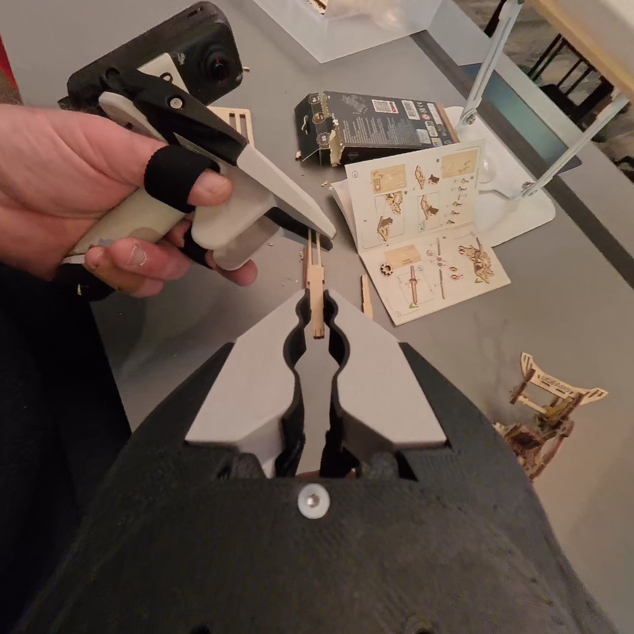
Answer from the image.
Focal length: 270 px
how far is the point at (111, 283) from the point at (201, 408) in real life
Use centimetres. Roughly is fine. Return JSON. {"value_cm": 13}
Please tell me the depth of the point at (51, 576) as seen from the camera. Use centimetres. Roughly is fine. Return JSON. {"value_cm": 17}
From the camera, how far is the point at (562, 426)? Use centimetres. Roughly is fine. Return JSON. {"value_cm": 21}
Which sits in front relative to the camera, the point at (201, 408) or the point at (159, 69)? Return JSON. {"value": "point at (201, 408)"}
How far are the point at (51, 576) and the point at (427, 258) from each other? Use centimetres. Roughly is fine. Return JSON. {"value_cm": 40}
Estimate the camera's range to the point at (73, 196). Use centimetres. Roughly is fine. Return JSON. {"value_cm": 13}
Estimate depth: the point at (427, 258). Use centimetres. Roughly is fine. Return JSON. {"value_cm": 30}
